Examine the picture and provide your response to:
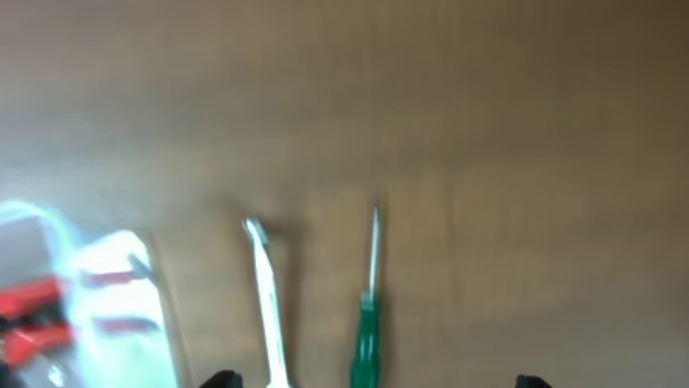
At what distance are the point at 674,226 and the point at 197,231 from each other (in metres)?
0.315

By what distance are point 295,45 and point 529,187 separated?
18.7 cm

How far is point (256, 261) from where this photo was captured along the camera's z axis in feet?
1.131

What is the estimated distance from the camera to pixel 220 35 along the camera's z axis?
369 millimetres

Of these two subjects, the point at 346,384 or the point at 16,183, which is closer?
the point at 346,384

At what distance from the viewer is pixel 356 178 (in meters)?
0.342

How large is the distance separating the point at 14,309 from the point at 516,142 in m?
0.359

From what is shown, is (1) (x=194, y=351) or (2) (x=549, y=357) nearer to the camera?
(2) (x=549, y=357)

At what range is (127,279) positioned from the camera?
1.172 ft

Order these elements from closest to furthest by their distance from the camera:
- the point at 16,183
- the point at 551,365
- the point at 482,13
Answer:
the point at 551,365 < the point at 482,13 < the point at 16,183

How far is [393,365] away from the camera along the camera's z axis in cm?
32.4

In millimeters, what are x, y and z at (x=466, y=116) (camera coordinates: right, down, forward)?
(82, -52, 336)

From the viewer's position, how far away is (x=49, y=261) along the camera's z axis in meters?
0.367

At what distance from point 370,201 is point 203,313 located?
0.136 meters

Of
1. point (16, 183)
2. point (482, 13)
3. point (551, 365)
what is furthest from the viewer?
point (16, 183)

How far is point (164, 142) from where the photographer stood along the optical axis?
366mm

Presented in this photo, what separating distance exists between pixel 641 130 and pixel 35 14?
17.29 inches

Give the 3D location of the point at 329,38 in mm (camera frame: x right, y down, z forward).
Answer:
(-10, -108, 357)

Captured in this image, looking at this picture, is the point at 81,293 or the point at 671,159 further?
the point at 81,293

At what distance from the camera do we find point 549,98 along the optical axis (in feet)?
1.081

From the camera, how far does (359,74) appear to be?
35.1cm

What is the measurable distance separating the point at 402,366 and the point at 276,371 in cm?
8.2

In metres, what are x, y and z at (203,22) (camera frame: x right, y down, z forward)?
(-0.100, -0.122, 0.372)
